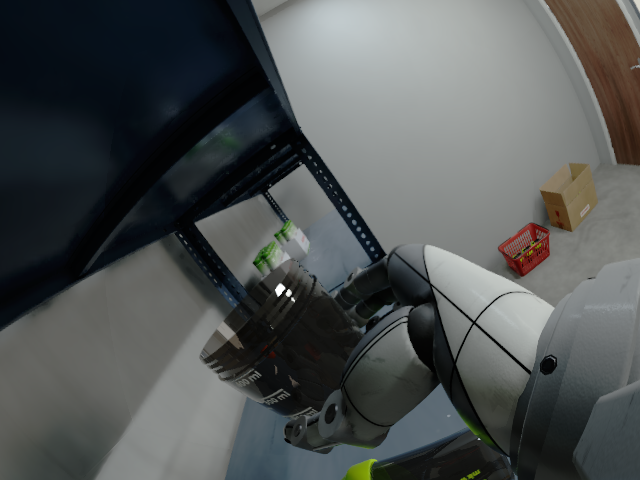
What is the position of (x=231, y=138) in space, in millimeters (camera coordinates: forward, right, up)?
(398, -139, 159)

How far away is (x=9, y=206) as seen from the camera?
0.103 meters

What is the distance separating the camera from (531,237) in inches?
75.95

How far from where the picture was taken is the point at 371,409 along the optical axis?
79 mm

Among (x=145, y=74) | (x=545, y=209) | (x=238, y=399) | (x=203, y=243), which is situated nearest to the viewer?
(x=145, y=74)

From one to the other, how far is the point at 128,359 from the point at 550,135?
321.5 centimetres

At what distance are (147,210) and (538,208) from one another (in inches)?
114.35

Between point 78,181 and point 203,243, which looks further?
point 203,243

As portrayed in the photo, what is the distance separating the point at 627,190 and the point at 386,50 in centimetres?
258.1

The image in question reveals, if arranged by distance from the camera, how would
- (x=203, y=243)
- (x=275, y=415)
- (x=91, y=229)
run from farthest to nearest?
(x=203, y=243), (x=275, y=415), (x=91, y=229)

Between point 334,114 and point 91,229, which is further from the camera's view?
point 334,114

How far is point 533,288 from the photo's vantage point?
1634 mm

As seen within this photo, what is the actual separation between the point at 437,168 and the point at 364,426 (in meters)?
2.175

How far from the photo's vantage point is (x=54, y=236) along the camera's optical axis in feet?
0.639

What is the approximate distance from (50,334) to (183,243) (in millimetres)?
422

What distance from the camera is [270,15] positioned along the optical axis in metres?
1.640

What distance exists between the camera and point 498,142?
6.245 feet

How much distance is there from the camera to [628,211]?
124.8cm

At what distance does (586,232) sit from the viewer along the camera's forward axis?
154.9 centimetres

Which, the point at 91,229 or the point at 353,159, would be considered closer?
the point at 91,229

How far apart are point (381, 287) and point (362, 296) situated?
2.6 centimetres

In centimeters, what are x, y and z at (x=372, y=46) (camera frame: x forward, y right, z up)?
(172.4, 40.2, 148.3)

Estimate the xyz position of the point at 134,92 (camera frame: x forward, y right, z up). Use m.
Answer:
(0.140, -0.127, 0.101)
